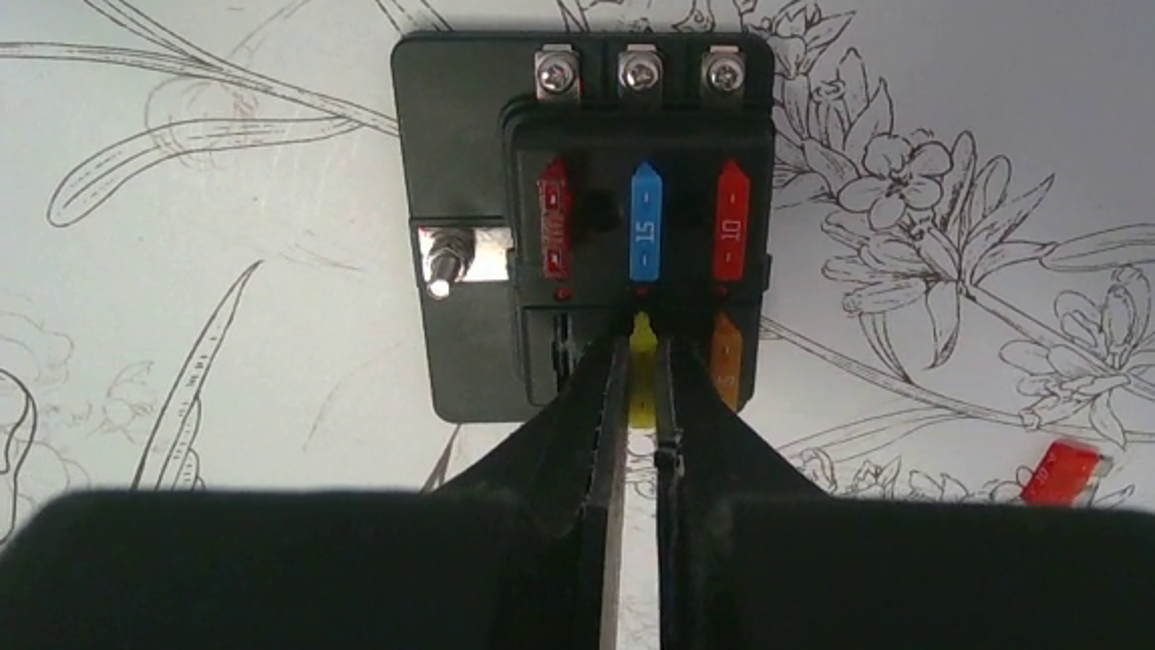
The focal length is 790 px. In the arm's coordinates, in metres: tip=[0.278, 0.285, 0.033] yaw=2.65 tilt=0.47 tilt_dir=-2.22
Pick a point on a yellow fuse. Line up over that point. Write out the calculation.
Yellow fuse: at (644, 335)
Spot straight below the gripper: (615, 296)
Offset right in the picture ~ 0.005 m
Offset up in the picture ~ 0.005 m, after correcting for the viewing angle (in raw pixels, the point is below the landing spot)
Picture right, in the arm's axes = (cos(yaw), sin(yaw)) = (cos(2.65), sin(2.65)) = (-0.882, 0.472)
Picture up, in the arm's axes = (-sin(yaw), cos(yaw)) = (-0.472, -0.882)
Move = offset right * picture right + offset up * picture up = 0.005 * (-0.882, 0.472) + 0.005 * (-0.472, -0.882) = (-0.007, -0.002) m
Goal = tip + move = (0.278, 0.285) + (-0.007, -0.002) = (0.271, 0.283) m
Distance to move = sqrt((-0.007)**2 + (-0.002)**2) = 0.007 m
Lined up before the move (within 0.02 m)? 0.007 < 0.02, so yes
